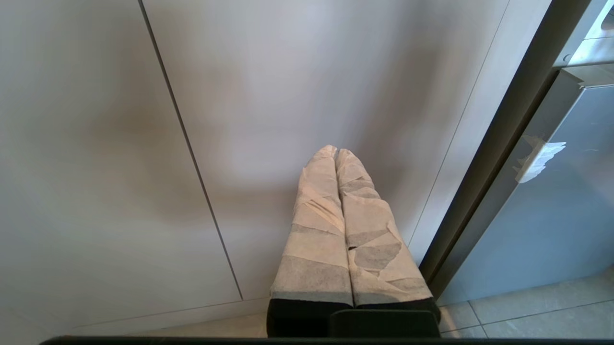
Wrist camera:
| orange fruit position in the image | can't see any orange fruit |
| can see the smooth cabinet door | YES |
